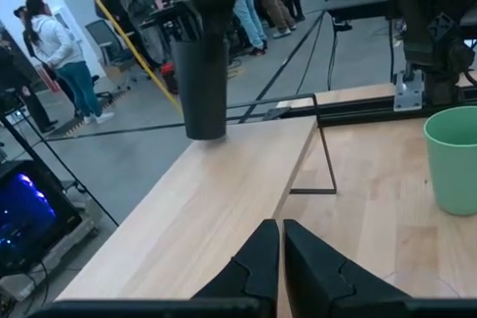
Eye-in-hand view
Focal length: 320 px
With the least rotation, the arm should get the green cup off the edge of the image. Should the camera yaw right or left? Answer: left
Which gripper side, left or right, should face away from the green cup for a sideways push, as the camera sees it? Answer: left
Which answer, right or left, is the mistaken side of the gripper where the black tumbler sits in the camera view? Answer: right
